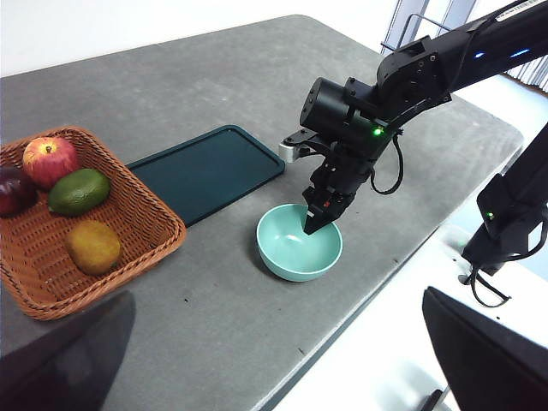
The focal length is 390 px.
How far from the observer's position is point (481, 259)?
0.603 meters

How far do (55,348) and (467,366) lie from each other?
0.097 meters

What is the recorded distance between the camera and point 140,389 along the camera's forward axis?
0.420 m

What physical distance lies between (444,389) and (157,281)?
370mm

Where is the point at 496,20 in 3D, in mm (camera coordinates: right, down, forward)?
(206, -177, 372)

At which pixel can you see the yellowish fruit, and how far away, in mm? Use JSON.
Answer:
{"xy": [92, 245], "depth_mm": 469}

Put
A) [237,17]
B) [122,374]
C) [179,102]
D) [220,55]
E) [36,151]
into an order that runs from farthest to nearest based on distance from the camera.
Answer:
1. [237,17]
2. [220,55]
3. [179,102]
4. [36,151]
5. [122,374]

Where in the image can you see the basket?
(129, 258)

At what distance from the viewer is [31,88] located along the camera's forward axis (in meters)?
0.759

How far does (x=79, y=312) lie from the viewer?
0.465m

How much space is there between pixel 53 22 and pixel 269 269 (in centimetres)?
67.4

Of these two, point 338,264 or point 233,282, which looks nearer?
point 233,282

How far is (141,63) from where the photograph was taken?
895 millimetres

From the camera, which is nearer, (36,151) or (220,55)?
(36,151)

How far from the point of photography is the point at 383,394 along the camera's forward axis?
0.457 meters

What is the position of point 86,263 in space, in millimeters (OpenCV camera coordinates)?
(-232, 69, 467)

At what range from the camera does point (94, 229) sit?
0.481 metres

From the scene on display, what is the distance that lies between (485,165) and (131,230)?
0.723 metres

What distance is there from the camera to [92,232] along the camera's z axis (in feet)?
1.566
